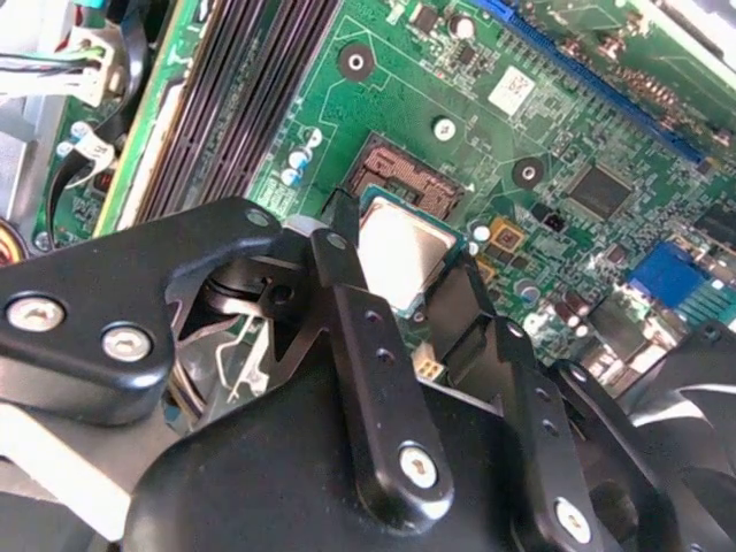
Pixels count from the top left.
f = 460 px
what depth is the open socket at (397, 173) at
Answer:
169 mm
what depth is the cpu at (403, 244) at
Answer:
148 mm
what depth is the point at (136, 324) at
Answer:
66 mm
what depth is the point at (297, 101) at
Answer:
158 mm
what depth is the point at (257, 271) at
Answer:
102 mm
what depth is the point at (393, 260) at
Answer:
151 mm
